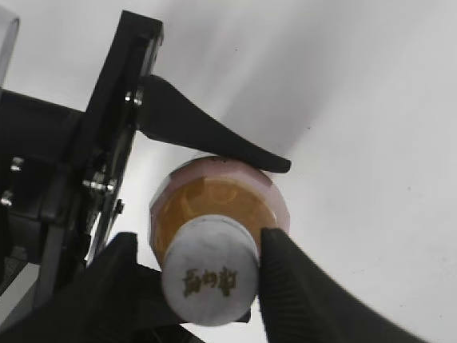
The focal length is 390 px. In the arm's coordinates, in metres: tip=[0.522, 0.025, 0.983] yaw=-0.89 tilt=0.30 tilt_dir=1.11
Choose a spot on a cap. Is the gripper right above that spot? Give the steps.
Cap: pixel (209, 278)
Where the gripper would land: (199, 259)
Gap right in the picture ≈ 0.004 m
Gap up in the picture ≈ -0.003 m
Picture right, in the arm's axes = (cos(yaw), sin(yaw)) = (cos(-0.89), sin(-0.89)) = (0.629, -0.777)
Picture up, in the arm's axes = (-sin(yaw), cos(yaw)) = (0.777, 0.629)
Move = gap right × picture right + gap up × picture up = 0.004 × (0.629, -0.777) + (-0.003) × (0.777, 0.629) = (0.000, -0.005) m
Goal = tip + move = (0.522, 0.025) + (0.000, -0.005) = (0.522, 0.020) m
Length of the move = √(0.000² + (-0.005)²) = 0.005 m
Lined up (within 0.02 m)? 0.005 < 0.02, so yes
